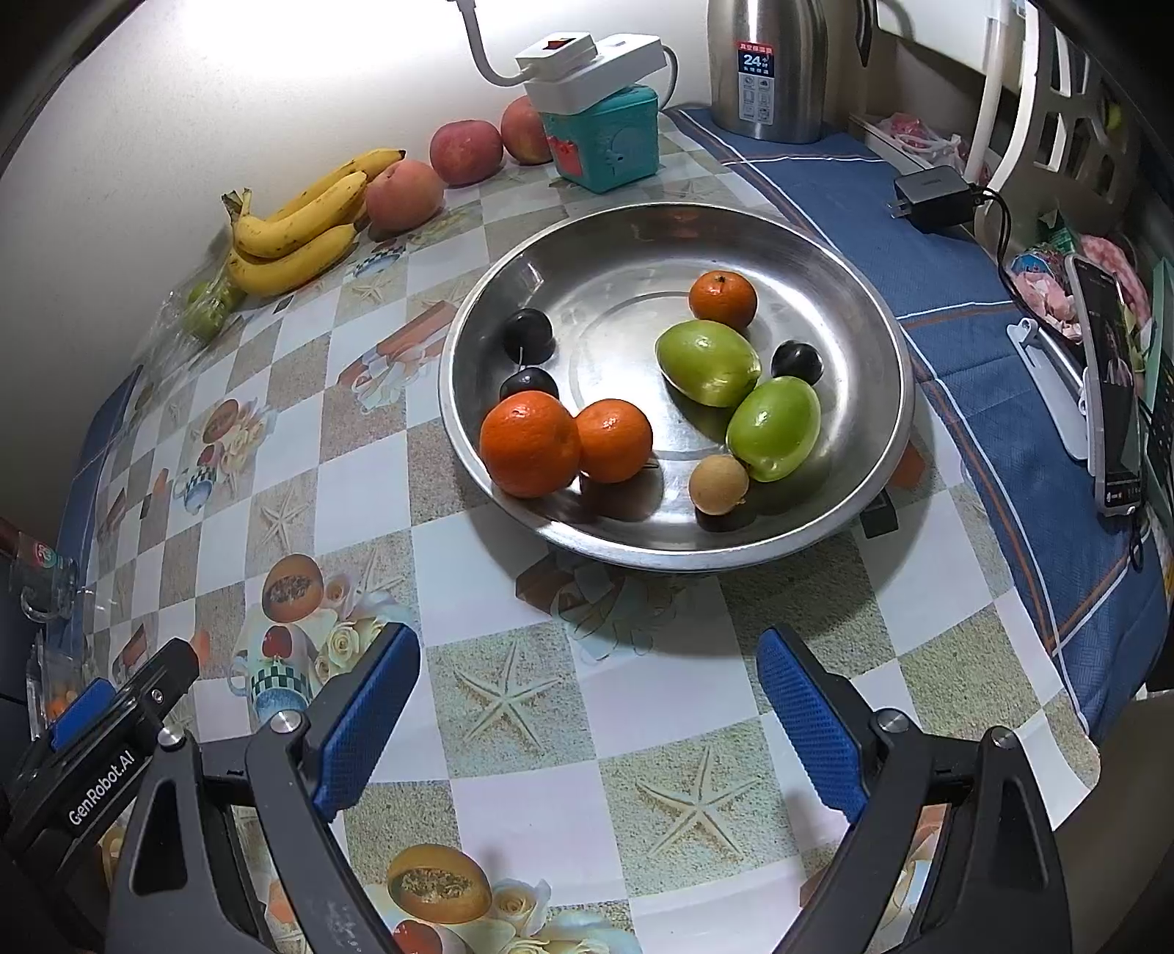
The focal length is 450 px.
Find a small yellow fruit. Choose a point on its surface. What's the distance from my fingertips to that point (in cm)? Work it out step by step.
Where the fingertips would meet: pixel (588, 628), depth ≈ 12.9 cm
Small yellow fruit: pixel (719, 481), depth ≈ 17.3 cm
Ahead = object depth - fingertip depth = 17.3 - 12.9 = 4.4 cm
Right of the fingertips ≈ 5.3 cm
Down from the fingertips ≈ -4.6 cm
Total distance = sqrt(ahead^2 + right^2 + down^2) = sqrt(4.4^2 + 5.3^2 + (-4.6)^2) = 8.3 cm
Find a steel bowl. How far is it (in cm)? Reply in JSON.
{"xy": [613, 276], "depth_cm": 25.5}
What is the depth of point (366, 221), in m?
0.36
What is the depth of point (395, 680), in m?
0.09
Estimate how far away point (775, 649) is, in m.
0.10
